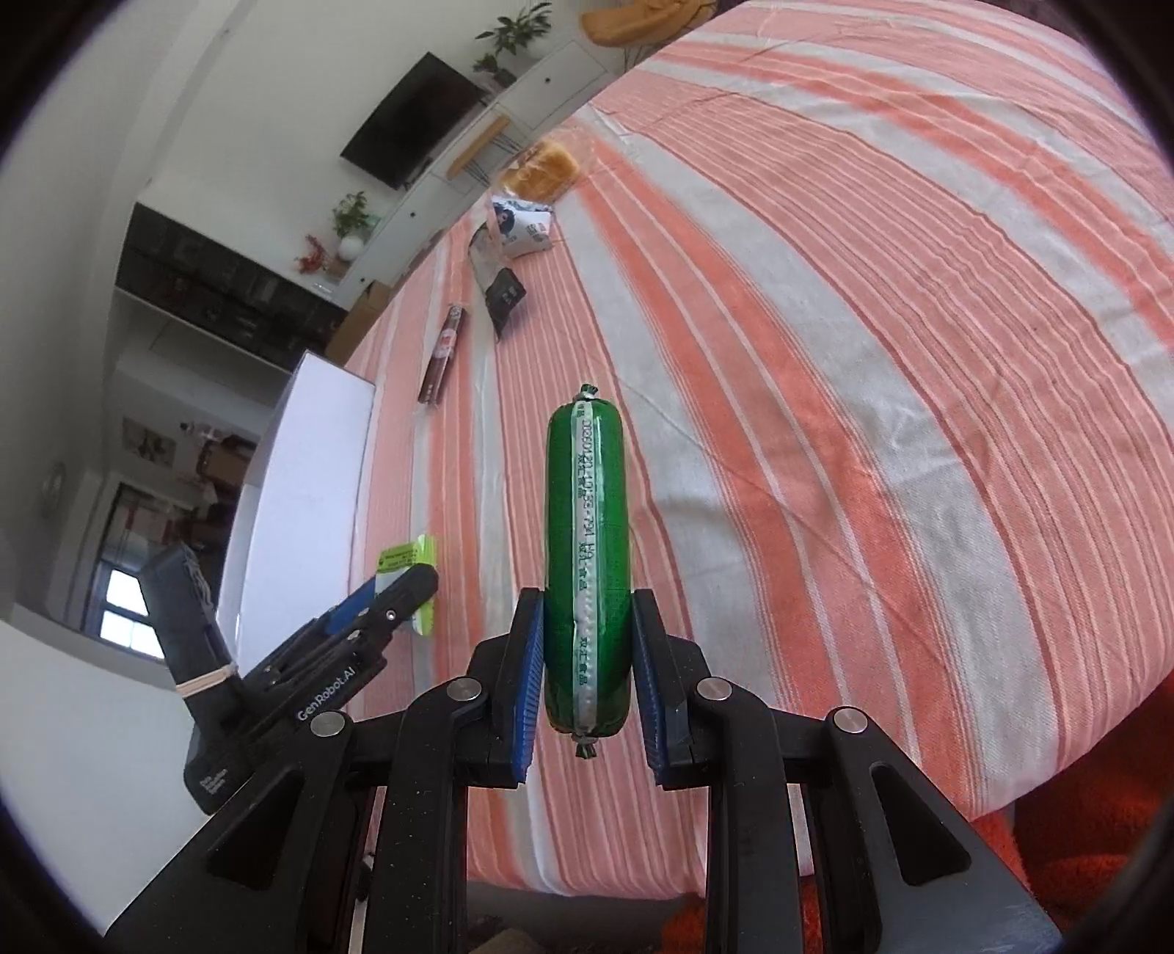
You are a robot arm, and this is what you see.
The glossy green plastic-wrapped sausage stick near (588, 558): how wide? about 2.2 cm
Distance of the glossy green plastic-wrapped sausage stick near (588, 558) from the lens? about 11.0 cm
